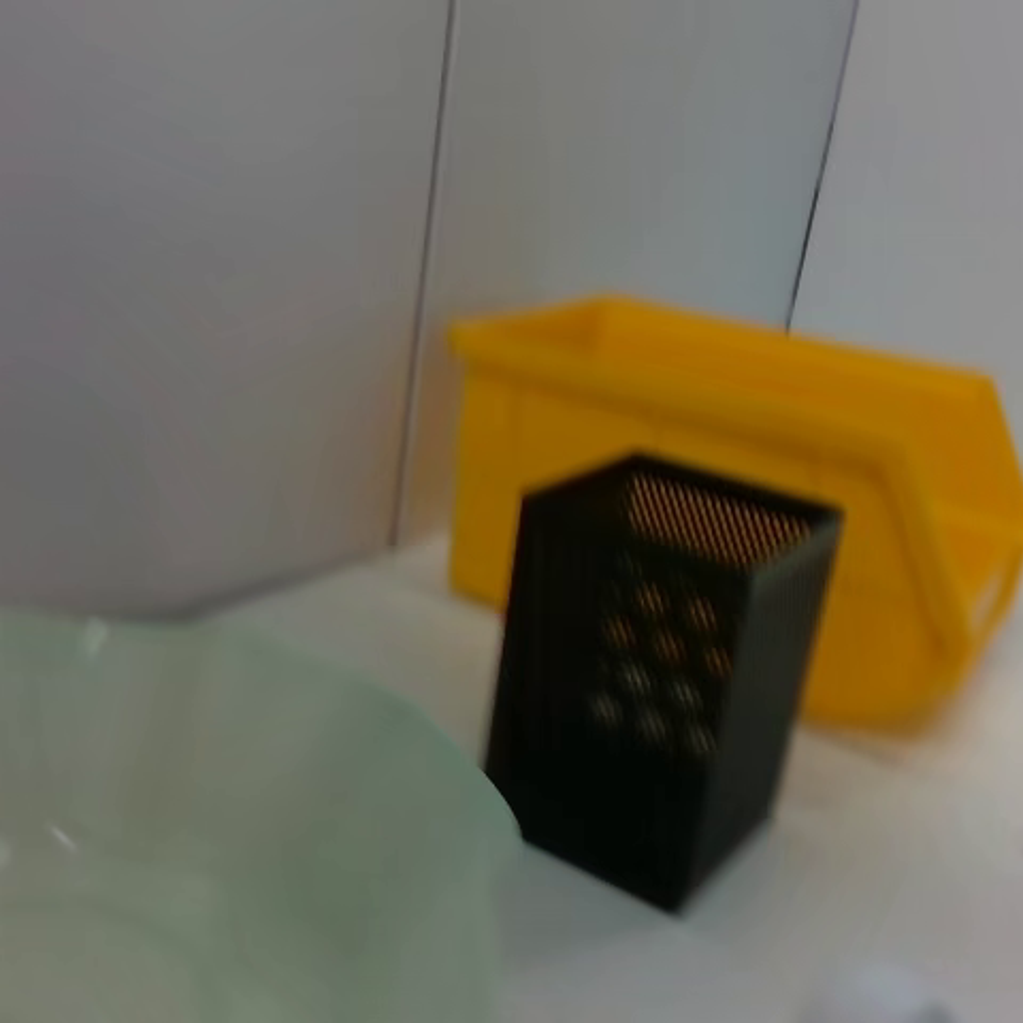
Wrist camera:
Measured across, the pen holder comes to 3.7 in.
